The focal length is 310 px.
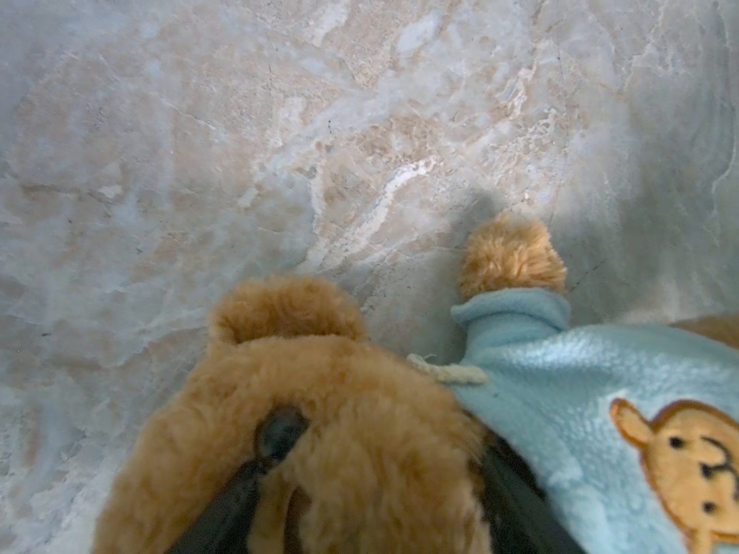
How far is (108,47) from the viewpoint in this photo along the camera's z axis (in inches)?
5.48

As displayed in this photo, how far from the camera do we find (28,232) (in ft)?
0.401

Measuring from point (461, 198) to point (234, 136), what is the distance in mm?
117

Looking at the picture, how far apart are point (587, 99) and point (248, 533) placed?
0.267 m

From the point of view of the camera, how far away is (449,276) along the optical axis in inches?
6.35

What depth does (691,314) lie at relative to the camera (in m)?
0.197

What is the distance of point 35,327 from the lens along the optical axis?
0.387 feet

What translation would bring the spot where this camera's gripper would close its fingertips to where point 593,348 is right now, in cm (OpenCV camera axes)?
(7.1, -3.2, 0.4)

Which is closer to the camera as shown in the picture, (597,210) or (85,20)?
(85,20)

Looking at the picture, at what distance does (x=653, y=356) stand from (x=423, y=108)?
5.73 inches

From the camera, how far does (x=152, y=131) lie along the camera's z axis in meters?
0.138

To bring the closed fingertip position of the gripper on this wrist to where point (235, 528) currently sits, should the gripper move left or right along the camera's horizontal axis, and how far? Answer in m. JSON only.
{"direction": "left", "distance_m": 0.028}

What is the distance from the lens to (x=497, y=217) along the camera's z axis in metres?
0.173

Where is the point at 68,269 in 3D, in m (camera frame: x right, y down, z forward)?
(-0.120, -0.003, 0.123)

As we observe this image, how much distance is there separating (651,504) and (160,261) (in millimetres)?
177

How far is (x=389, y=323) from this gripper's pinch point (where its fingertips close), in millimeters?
66

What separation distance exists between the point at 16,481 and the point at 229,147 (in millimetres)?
145

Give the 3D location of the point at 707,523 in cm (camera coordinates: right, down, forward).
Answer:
(8.1, 5.5, 7.3)

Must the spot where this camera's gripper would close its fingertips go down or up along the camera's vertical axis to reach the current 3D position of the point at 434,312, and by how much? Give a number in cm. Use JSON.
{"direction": "up", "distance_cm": 3.6}

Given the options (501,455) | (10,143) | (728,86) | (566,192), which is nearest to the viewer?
(501,455)

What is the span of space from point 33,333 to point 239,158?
10.2cm

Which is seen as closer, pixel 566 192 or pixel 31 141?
pixel 31 141

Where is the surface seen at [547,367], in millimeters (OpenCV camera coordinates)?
(57, 27, 99)

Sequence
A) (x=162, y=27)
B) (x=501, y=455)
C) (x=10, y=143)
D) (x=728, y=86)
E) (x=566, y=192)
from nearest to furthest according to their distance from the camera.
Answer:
(x=501, y=455) < (x=10, y=143) < (x=162, y=27) < (x=566, y=192) < (x=728, y=86)

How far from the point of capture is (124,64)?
0.459ft

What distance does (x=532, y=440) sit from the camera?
3.18 inches
